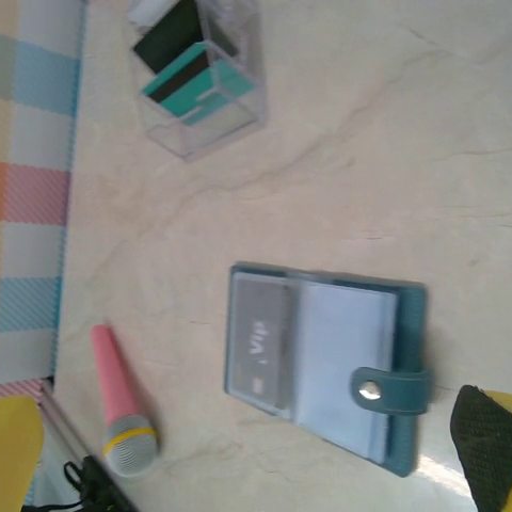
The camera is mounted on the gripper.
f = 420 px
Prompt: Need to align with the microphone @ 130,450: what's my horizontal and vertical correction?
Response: left by 10.8 centimeters, down by 26.5 centimeters

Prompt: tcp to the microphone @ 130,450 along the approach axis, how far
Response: ~20.4 centimeters

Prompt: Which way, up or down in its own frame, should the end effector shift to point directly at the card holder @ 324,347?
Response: down

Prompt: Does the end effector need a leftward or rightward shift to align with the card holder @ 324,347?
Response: right

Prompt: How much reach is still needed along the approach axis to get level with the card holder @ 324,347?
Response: ~14.1 centimeters

